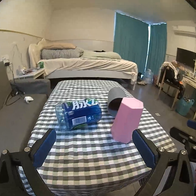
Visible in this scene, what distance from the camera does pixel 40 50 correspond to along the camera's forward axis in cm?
146.4

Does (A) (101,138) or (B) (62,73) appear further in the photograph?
(B) (62,73)

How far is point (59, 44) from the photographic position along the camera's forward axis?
5.094ft

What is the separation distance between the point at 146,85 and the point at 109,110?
264.4cm

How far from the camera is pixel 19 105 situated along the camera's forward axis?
1.982 ft

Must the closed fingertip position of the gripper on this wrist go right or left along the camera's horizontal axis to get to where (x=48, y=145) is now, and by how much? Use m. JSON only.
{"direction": "left", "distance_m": 0.046}

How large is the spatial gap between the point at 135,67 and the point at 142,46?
86.44 inches

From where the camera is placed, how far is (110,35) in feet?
8.85

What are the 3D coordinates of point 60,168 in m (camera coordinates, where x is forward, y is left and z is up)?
(0.126, 0.070, -0.132)

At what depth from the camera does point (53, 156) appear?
148 mm

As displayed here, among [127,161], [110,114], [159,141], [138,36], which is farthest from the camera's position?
[138,36]

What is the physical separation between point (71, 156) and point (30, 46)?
6.015 feet

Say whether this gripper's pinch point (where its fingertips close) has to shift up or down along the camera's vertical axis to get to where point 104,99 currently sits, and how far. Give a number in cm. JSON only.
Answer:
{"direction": "up", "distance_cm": 3.4}

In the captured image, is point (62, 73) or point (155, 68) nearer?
point (62, 73)

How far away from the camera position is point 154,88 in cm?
233.7

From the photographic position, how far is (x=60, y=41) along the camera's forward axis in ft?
8.13

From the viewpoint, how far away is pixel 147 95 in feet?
5.93

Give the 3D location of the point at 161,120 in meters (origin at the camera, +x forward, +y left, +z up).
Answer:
(1.071, -0.905, -0.304)

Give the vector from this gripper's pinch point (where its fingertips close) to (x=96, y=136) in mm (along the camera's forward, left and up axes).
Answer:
(86, -4, -52)

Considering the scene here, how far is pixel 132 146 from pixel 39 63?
1.72m

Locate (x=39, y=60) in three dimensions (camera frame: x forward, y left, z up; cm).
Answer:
(141.6, 109.4, 73.9)

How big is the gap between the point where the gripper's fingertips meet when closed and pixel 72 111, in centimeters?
8.6

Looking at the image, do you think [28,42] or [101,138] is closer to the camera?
[101,138]

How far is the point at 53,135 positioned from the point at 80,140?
11.6cm

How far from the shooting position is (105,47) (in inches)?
112.82

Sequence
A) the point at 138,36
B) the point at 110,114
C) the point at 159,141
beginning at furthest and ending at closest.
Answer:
the point at 138,36, the point at 110,114, the point at 159,141

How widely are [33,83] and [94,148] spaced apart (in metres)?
0.95
